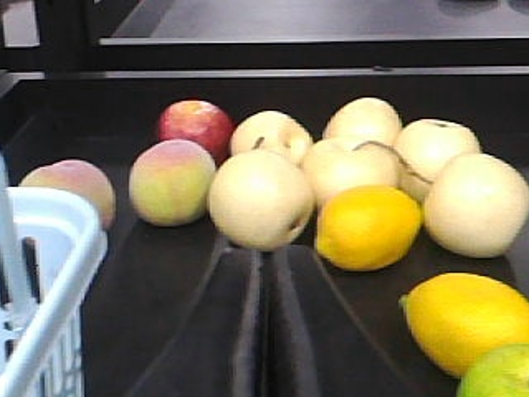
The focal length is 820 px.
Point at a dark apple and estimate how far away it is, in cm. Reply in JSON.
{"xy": [195, 121], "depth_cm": 77.0}
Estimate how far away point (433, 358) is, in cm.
51.0
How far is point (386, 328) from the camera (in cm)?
56.4
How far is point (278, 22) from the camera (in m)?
1.28
